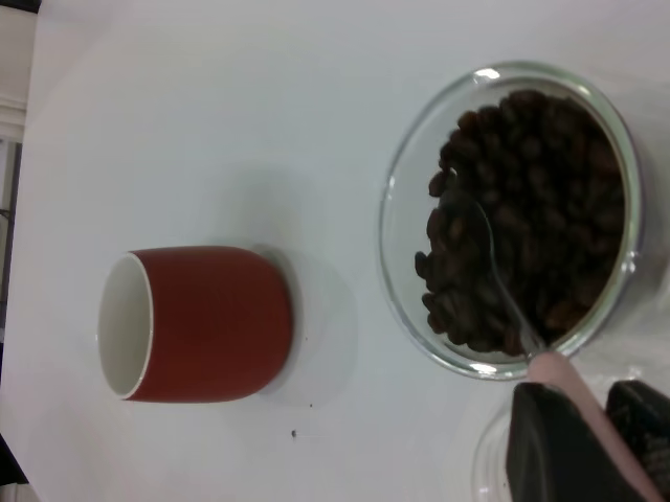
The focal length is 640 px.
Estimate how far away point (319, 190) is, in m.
0.360
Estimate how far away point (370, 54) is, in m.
0.334
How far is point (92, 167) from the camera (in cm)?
64.1
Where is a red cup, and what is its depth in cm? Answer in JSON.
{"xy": [196, 323], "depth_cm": 32.7}
